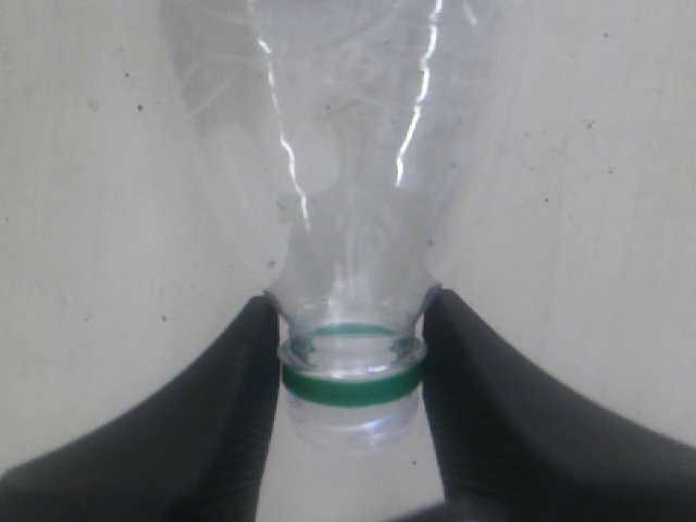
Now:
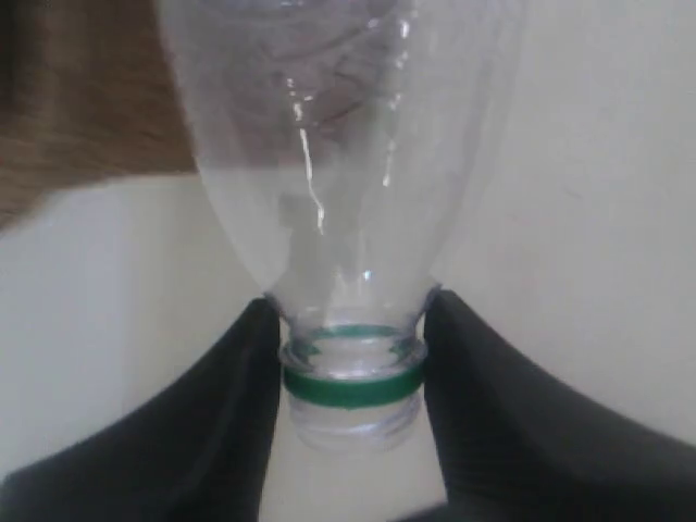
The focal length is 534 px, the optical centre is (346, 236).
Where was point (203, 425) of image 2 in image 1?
on the gripper
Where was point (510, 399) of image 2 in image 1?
on the gripper
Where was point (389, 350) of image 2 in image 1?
moved
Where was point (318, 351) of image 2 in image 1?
moved
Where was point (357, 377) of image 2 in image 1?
moved
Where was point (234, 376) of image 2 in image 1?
on the gripper
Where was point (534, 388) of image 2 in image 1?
on the gripper
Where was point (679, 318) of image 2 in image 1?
hidden
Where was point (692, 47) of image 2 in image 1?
out of view
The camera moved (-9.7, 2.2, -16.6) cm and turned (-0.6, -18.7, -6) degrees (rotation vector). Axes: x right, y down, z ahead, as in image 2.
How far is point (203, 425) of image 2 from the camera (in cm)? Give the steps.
Match in image 1: it moves with the camera, so can't triangulate
Estimated depth ≈ 7.3 cm
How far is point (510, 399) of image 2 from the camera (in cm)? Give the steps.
Match in image 1: it moves with the camera, so can't triangulate
Estimated depth ≈ 7.8 cm
